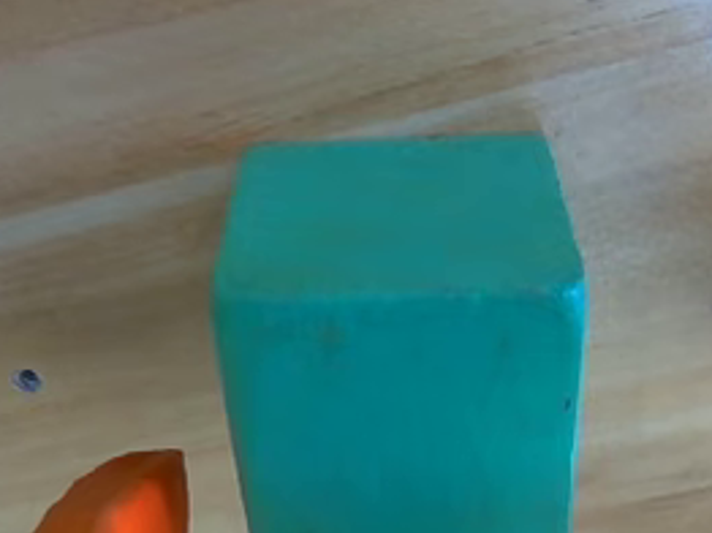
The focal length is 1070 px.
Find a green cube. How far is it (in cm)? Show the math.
Position in the image: (398, 278)
Edges: (218, 359), (581, 344)
Size in the image = √((581 − 218)² + (359 − 344)²) = 363 px
Physical size ≈ 3.9 cm
Depth = focal length × physical size / size in the image = 1070 × 3.9 / 363 = 11.5 cm
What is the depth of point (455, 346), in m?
0.12
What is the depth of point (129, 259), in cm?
15.3
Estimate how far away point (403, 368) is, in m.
0.12
